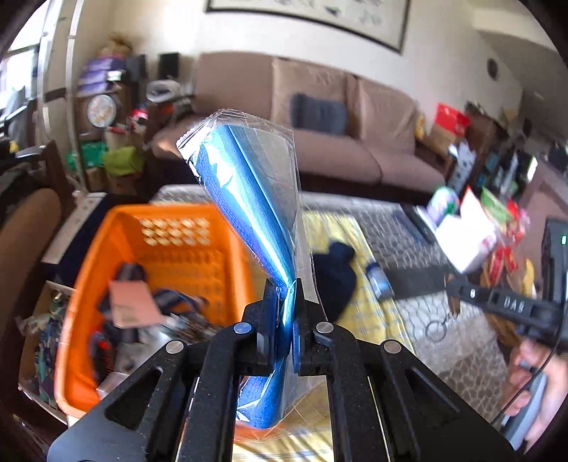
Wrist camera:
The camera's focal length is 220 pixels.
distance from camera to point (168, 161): 100.1 cm
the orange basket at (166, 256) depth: 35.5 cm
